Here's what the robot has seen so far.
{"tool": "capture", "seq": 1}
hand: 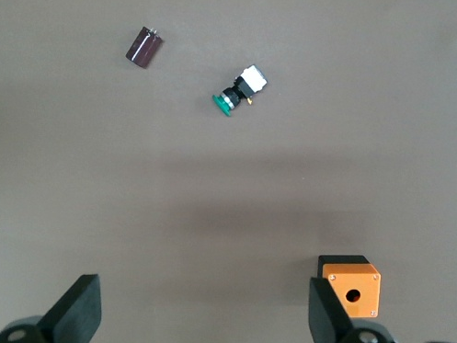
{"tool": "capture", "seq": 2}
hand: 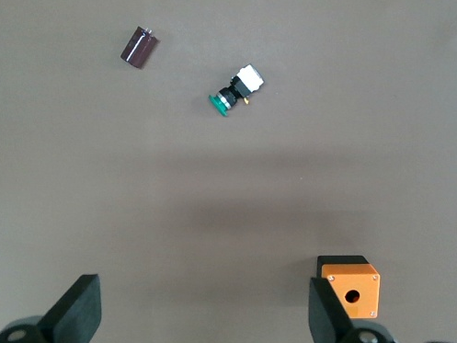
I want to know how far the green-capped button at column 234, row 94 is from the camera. 50.6cm
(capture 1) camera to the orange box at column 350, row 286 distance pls 52.8cm
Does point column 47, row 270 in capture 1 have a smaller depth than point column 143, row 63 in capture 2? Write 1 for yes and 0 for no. 0
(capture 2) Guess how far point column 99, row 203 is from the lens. 56.4cm
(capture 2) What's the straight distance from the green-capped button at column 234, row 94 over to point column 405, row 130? 26.7cm
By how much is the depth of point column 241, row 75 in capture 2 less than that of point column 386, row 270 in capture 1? 8.8cm
